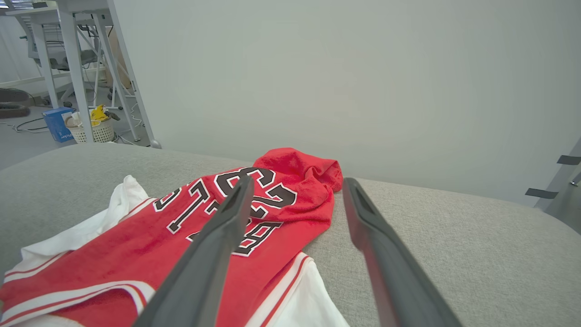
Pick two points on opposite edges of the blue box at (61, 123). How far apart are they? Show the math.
True size ≈ 21.9 cm
Edges: (57, 108), (66, 140)
Size in pixels = √((66 − 57)² + (140 − 108)²) = 33 px
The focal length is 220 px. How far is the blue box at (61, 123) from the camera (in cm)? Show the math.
Depth = focal length × true size / size in pixels = 220 × 21.9 / 33 = 146.0 cm
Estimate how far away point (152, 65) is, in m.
0.68
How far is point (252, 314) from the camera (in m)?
0.18
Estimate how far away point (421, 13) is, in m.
0.42
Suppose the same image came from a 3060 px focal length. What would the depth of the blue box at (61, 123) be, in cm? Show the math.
Depth = focal length × true size / size in pixels = 3060 × 21.9 / 33 = 2030.7 cm
